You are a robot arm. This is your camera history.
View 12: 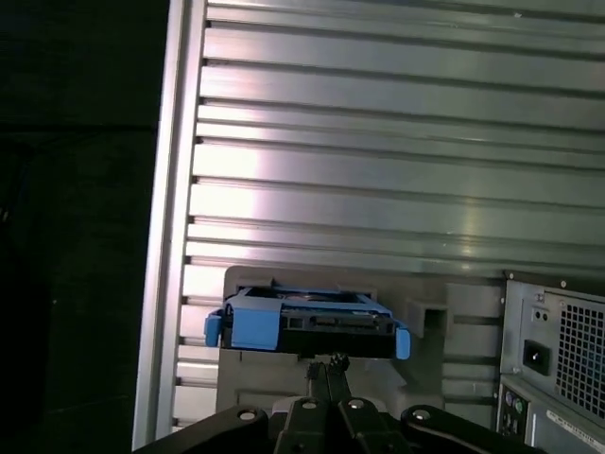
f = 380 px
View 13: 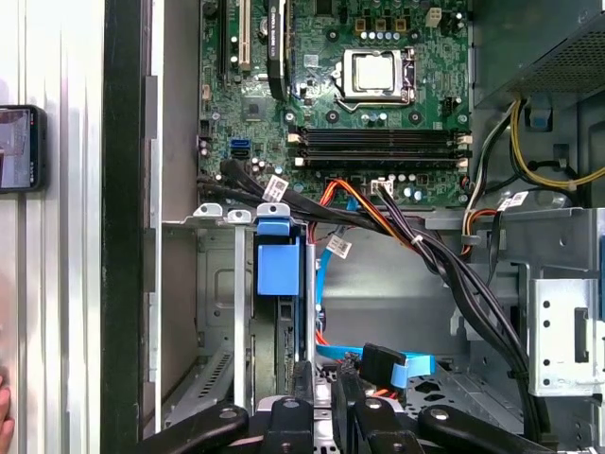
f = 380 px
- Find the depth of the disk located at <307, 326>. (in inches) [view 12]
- roughly 8.4 in
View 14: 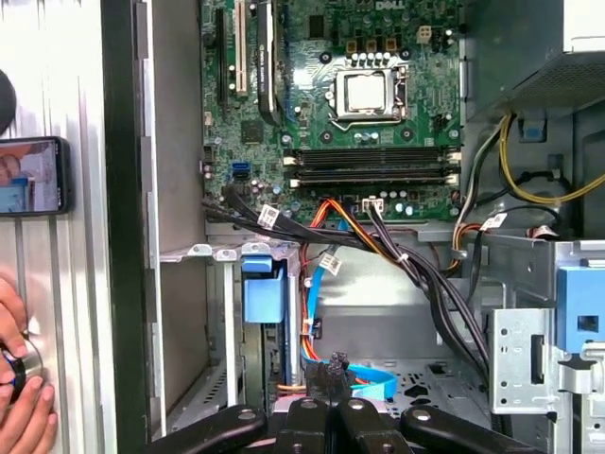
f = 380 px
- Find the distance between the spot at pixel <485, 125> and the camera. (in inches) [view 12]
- roughly 14.7 in
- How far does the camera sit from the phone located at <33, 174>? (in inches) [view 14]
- roughly 15.1 in
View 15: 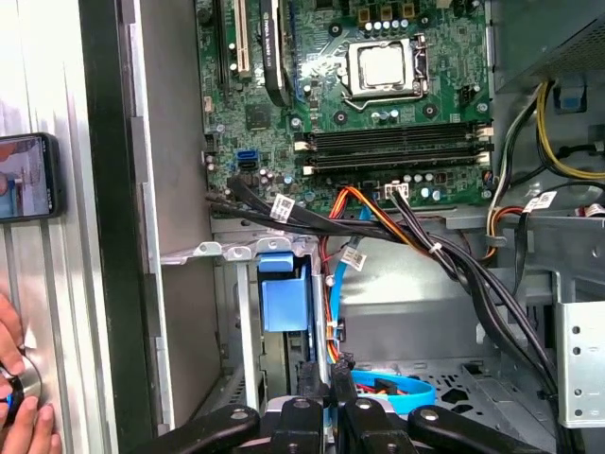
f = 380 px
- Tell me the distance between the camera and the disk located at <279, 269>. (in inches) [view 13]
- roughly 7.6 in
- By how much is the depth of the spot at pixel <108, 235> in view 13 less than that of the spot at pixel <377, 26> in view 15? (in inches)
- 5.2 in
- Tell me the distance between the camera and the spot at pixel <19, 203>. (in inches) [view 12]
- roughly 43.3 in
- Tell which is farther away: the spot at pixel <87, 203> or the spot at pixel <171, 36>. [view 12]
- the spot at pixel <87, 203>
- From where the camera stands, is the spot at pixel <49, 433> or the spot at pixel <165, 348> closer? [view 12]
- the spot at pixel <165, 348>
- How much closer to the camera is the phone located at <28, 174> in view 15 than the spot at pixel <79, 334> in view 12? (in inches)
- 29.4 in
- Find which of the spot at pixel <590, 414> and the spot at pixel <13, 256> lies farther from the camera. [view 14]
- the spot at pixel <13, 256>
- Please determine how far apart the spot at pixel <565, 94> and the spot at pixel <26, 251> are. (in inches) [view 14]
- roughly 20.8 in
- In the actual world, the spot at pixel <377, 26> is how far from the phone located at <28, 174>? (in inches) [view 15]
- roughly 13.5 in
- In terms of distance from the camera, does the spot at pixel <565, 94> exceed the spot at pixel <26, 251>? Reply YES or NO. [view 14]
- NO
